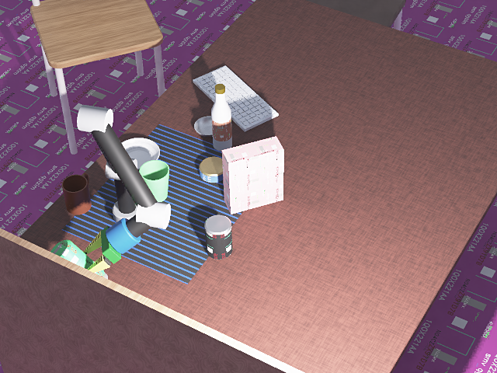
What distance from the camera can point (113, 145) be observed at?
2575 mm

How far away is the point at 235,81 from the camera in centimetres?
339.9

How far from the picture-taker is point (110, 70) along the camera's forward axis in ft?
14.741

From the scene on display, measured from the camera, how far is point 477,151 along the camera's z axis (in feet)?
10.390

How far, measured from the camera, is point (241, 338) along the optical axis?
2684 mm

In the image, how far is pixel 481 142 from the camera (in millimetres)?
3194

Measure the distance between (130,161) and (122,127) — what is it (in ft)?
5.445

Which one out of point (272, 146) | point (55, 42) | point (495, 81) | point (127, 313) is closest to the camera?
point (127, 313)

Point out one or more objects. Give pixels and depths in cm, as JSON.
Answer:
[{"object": "box", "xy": [253, 175], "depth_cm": 291.7}, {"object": "cup", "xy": [156, 178], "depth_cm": 305.2}]

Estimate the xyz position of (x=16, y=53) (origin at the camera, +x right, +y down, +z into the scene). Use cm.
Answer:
(-102.8, -59.1, 459.1)

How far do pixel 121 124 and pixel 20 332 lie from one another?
1492mm

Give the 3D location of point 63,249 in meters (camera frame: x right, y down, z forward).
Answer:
(-0.468, 0.160, 2.616)

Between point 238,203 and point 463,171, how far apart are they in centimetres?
69.4

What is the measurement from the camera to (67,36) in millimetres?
3905

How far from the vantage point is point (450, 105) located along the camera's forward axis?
10.893ft

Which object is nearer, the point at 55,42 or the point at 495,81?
the point at 495,81

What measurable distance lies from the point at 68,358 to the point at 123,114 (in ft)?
5.345

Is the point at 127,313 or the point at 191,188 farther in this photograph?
the point at 191,188
